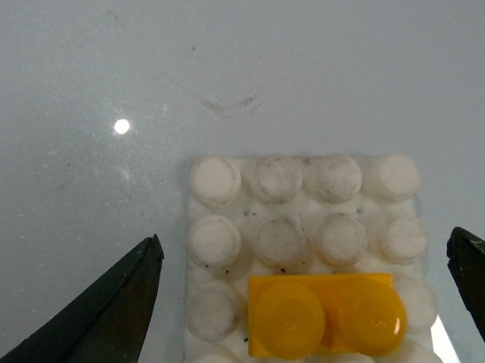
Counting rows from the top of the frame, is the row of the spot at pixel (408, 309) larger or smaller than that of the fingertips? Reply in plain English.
The row number is larger for the spot at pixel (408, 309).

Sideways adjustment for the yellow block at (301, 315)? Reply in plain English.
The side offset from the fingertips to the yellow block at (301, 315) works out to 0.004 m right.

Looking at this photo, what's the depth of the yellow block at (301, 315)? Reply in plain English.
The distance from the camera to the yellow block at (301, 315) is 0.114 m.

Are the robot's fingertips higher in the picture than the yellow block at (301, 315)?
Yes.

